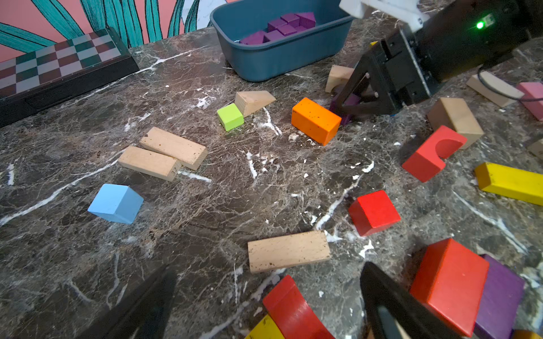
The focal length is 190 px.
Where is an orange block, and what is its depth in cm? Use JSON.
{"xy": [314, 119], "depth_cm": 24.3}
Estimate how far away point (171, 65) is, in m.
0.373
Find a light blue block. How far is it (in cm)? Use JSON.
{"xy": [116, 205], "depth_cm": 19.0}
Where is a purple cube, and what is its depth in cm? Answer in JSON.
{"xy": [291, 18], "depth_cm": 39.3}
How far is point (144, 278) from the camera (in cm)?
18.2
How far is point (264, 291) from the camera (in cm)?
17.3
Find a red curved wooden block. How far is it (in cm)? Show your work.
Pixel: (425, 164)
Opposite edges: (414, 175), (456, 132)
Size in the image = √((456 − 414)² + (175 − 132)²) = 60 px
Actual size ≈ 6.6 cm
Depth = focal length × actual size / size in the image = 190 × 6.6 / 60 = 20.9 cm
